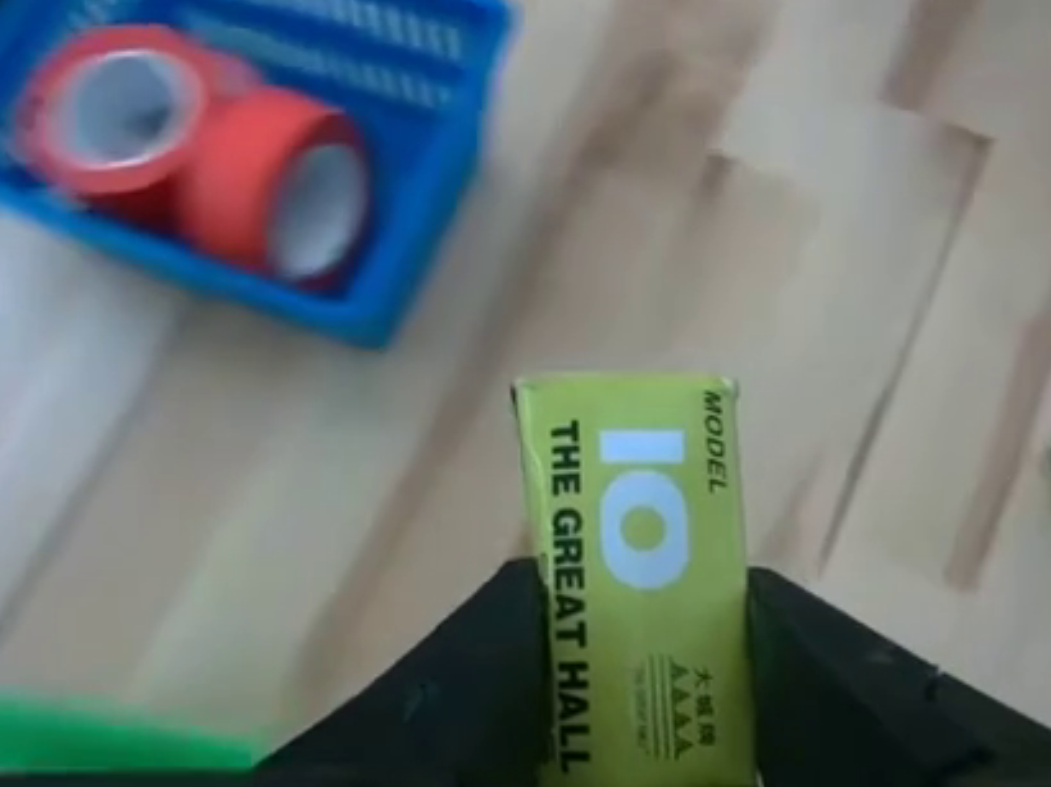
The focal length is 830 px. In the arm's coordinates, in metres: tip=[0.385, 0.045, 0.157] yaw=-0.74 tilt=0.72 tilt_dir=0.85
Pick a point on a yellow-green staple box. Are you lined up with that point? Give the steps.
Yellow-green staple box: at (634, 590)
Where the gripper would land if lowered vertically: (642, 601)
Offset right in the picture ≈ -0.001 m
Offset up in the picture ≈ -0.001 m
Picture right, in the arm's axes = (cos(yaw), sin(yaw)) = (cos(-0.74), sin(-0.74)) = (0.738, -0.674)
Picture up, in the arm's axes = (-sin(yaw), cos(yaw)) = (0.674, 0.738)
Move = offset right × picture right + offset up × picture up = -0.001 × (0.738, -0.674) + (-0.001) × (0.674, 0.738) = (-0.001, 0.000) m
New position = tip + move = (0.385, 0.045) + (-0.001, 0.000) = (0.384, 0.045) m
Distance to move = √((-0.001)² + 0.000²) = 0.001 m
Lined up (within 0.02 m)? 0.001 < 0.02, so yes
